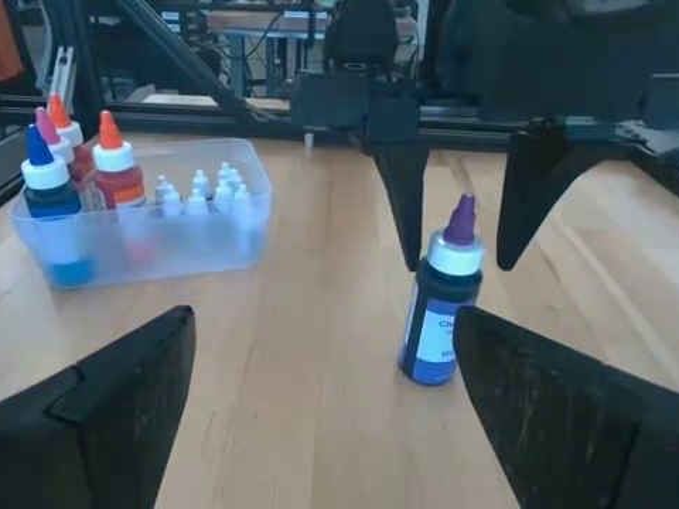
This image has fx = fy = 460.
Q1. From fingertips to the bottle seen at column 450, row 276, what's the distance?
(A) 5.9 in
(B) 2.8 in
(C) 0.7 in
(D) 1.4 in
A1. (A)

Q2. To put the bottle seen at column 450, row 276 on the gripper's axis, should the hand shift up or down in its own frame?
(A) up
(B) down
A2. (B)

